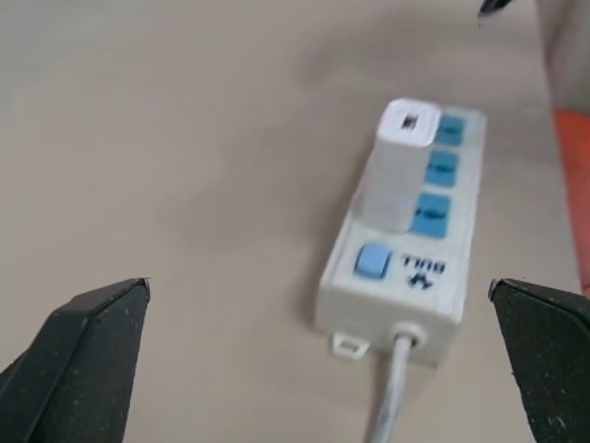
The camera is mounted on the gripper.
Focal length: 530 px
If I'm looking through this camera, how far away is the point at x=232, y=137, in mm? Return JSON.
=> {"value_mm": 348}
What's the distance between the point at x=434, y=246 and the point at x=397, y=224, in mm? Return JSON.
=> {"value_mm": 18}
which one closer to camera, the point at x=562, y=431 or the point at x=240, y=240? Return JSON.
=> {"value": "point at x=562, y=431"}
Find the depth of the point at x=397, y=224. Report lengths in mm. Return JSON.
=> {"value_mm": 228}
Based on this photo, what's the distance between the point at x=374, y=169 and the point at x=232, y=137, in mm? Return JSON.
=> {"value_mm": 153}
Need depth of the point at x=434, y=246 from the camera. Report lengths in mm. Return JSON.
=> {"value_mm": 225}
